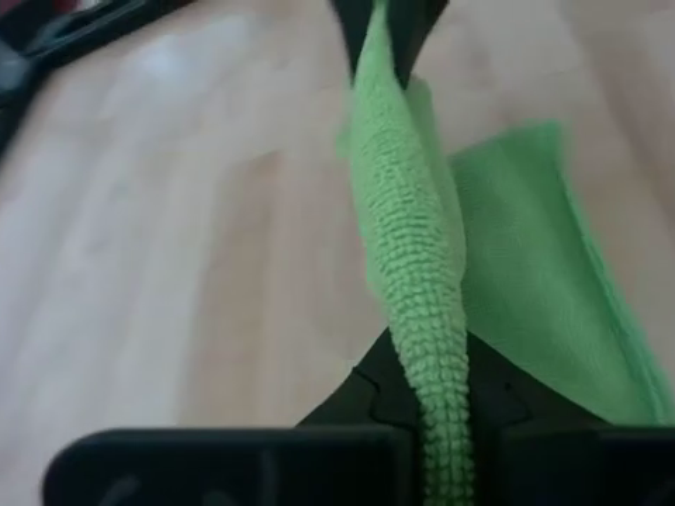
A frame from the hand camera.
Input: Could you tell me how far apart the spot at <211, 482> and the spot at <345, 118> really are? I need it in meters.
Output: 0.272 m
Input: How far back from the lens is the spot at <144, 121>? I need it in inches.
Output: 16.2 in
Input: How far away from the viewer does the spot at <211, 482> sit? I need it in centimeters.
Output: 3.7 cm
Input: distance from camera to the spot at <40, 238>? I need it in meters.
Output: 0.386 m
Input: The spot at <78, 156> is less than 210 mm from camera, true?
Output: nope
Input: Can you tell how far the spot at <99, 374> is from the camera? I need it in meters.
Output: 0.271 m
